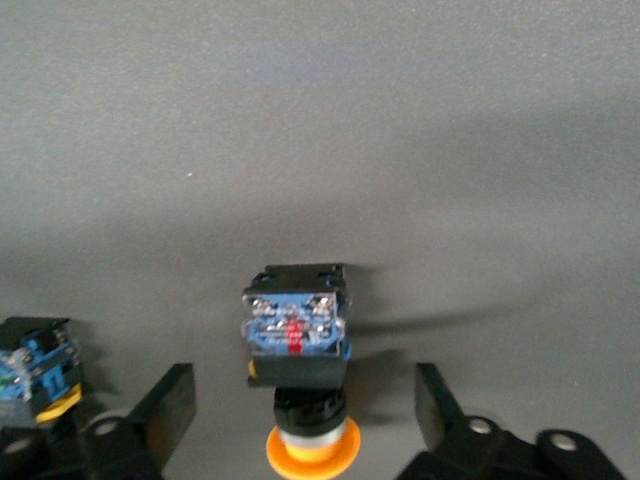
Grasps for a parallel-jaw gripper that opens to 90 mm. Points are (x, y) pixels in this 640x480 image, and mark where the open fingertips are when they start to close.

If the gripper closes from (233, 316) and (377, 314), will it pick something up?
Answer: Yes

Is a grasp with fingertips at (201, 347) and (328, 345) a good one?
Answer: No

